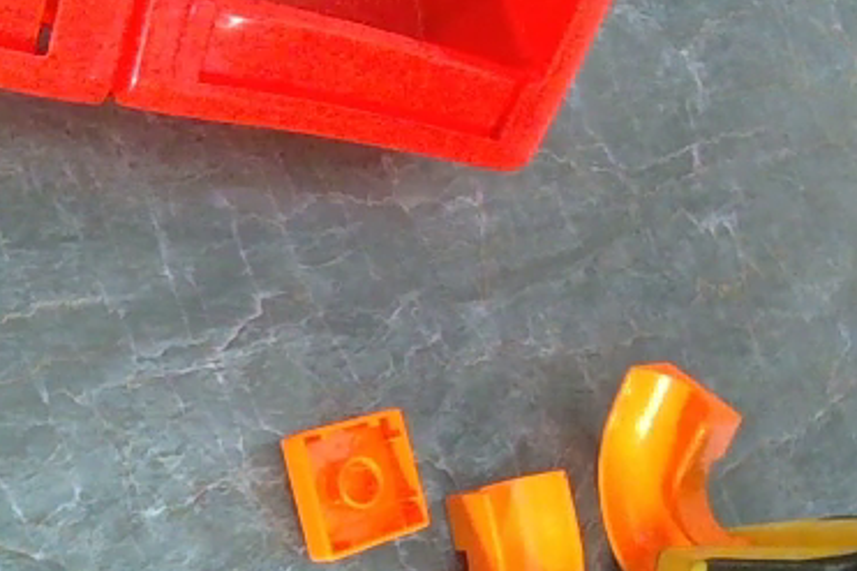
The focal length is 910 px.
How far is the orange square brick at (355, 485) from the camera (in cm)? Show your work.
True size: about 3.1 cm
Opposite edges: (339, 424), (371, 544)
Size in pixels = sqrt((371 - 339)^2 + (544 - 424)^2) = 124 px
Distance = focal length * true size / size in pixels = 910 * 3.1 / 124 = 22.8 cm
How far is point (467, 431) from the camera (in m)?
0.269
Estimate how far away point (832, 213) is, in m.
0.422
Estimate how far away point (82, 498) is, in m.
0.202
